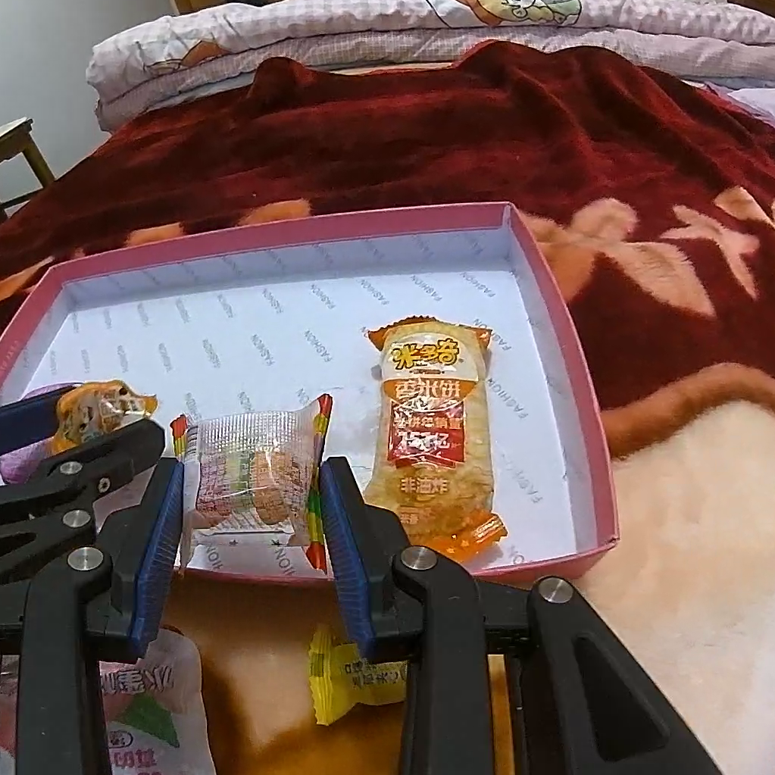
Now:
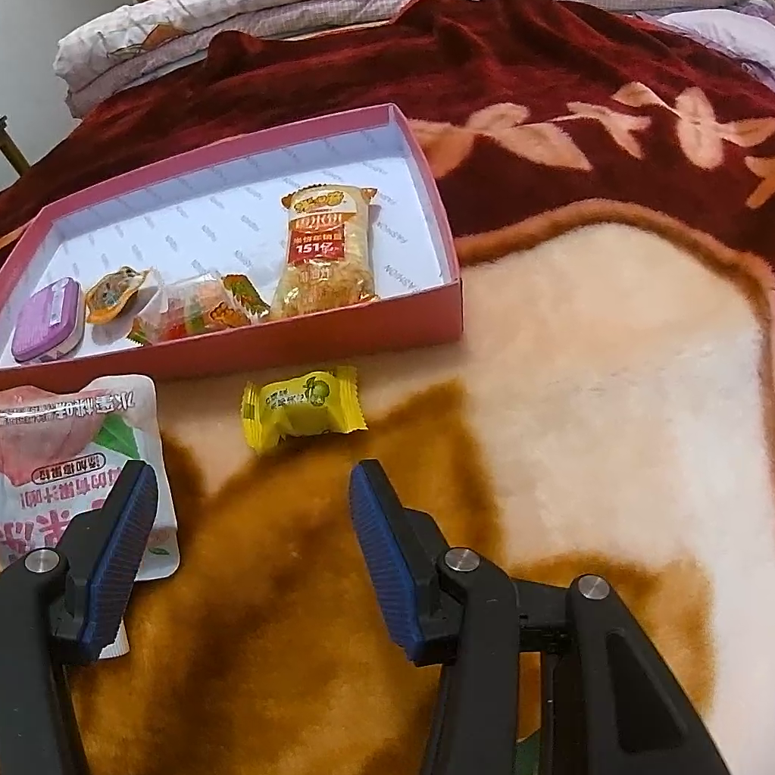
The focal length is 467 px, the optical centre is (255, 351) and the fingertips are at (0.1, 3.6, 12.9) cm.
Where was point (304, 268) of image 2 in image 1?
[409, 472]
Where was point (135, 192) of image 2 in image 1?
[166, 266]
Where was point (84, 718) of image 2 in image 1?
out of view
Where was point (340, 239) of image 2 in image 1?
[458, 429]
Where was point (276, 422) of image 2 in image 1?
[357, 698]
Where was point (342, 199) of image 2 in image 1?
[458, 355]
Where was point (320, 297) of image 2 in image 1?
[426, 518]
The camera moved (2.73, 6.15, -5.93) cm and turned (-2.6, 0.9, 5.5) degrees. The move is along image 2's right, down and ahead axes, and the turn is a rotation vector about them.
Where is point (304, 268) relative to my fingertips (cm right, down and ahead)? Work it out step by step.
Same point in image 1: (409, 472)
Lens distortion: small
Corrected for the turn = (409, 472) rotated by (2.6, -0.9, -5.5) degrees = (409, 434)
Disparity in y = 434 - 268 = 166 px
Pixels from centre = 434 - 351 = 83 px
Depth = (focal length * move down - pixels from centre * move ahead) / disparity = (467 * 6.15 - 83 * (-5.93)) / 166 = (2872.05 - (-492.19)) / 166 = 3364.24 / 166 = 20.3 cm
Right of the camera = (x - centre x) * depth / focal length = (304 - 255) * 20.3 / 467 = 2.1 cm
Down from the camera = (y - centre y) * depth / focal length = (268 - 351) * 20.3 / 467 = -3.6 cm
From the fingertips = (right, down, depth) - fingertips = (2.1, -3.6, 20.3) - (0.1, 3.6, 12.9) = (2.0, -7.2, 7.4) cm
Would closing now pinch that exact spot? no
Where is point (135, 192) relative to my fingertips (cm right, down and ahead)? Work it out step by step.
Same point in image 1: (166, 266)
Lens distortion: too large to triangulate
Estimated depth: about 32.4 cm
Right of the camera: about -8.9 cm
Down from the camera: about -11.7 cm
From the fingertips = (right, down, depth) - fingertips = (-8.9, -11.7, 32.4) - (0.1, 3.6, 12.9) = (-9.0, -15.3, 19.5) cm
Would closing now pinch that exact spot? no
